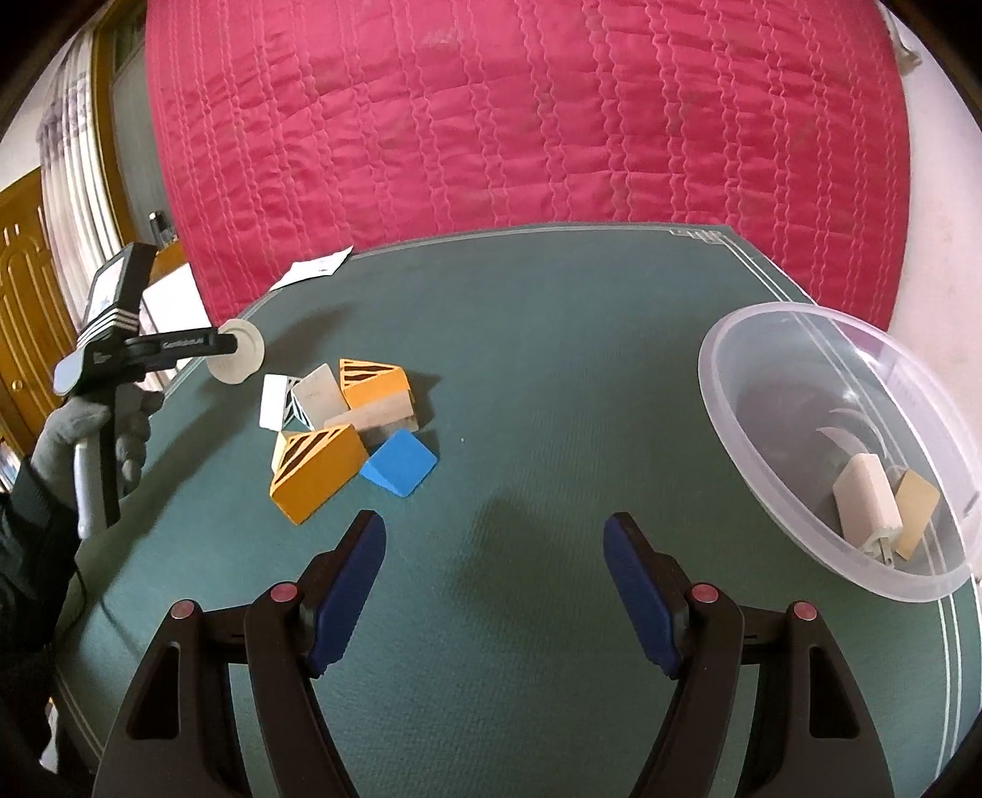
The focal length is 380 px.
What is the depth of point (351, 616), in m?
0.078
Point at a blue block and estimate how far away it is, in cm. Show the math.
Pixel: (399, 461)
Edges: (380, 486), (420, 442)
Span in the image = sqrt((420 - 380)^2 + (486 - 442)^2) = 59 px
Real span: about 3.2 cm
Distance from the camera = focal length * real span / span in the image = 380 * 3.2 / 59 = 20.6 cm
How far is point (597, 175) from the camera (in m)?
0.495
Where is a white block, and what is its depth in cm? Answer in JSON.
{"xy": [275, 402], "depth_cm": 25.2}
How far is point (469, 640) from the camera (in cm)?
12.8
